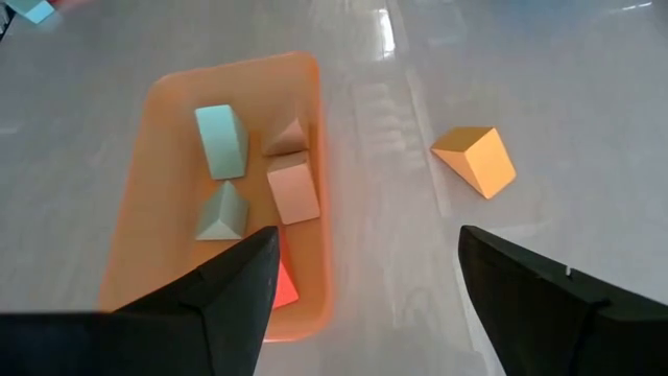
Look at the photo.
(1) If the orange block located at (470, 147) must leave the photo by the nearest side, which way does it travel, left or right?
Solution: right
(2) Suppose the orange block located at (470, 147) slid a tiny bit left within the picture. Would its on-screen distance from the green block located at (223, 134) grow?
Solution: no
